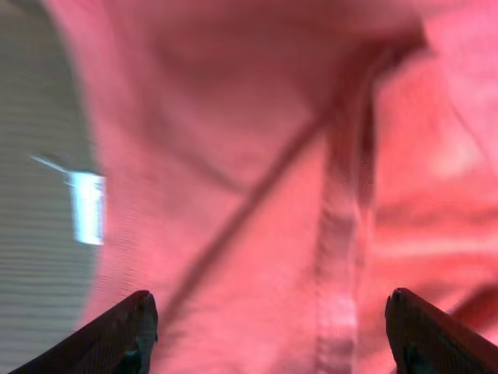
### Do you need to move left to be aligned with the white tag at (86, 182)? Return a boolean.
True

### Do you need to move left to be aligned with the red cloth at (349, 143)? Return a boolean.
False

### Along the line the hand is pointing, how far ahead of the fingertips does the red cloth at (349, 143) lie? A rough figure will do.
0.08 m

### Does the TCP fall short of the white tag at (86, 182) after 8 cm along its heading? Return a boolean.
False

